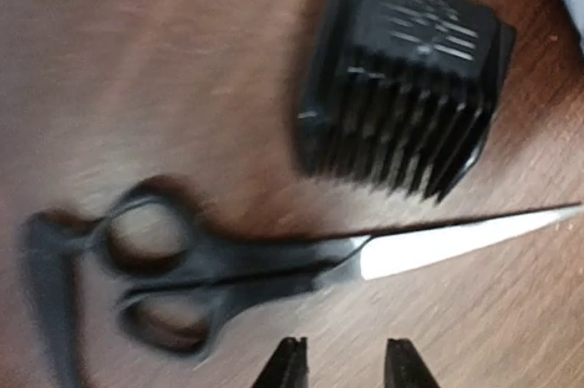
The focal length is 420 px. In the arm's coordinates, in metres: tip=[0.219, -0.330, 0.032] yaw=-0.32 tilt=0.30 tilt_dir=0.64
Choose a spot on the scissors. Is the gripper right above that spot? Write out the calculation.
Scissors: at (219, 276)
Going straight down, the gripper lands at: (332, 303)
Gap right in the image ≈ -0.032 m
Gap up in the image ≈ 0.013 m
Image right, in the arm's axes = (cos(yaw), sin(yaw)) = (cos(-0.32), sin(-0.32)) = (0.949, -0.315)
Image up, in the arm's axes = (-sin(yaw), cos(yaw)) = (0.315, 0.949)
Move = gap right * image right + gap up * image up = -0.032 * (0.949, -0.315) + 0.013 * (0.315, 0.949) = (-0.026, 0.022) m
Goal = tip + move = (0.219, -0.330) + (-0.026, 0.022) = (0.193, -0.308) m
Length of the move = sqrt((-0.026)^2 + 0.022^2) = 0.034 m
Lined up (within 0.02 m)? 0.034 >= 0.02, so no
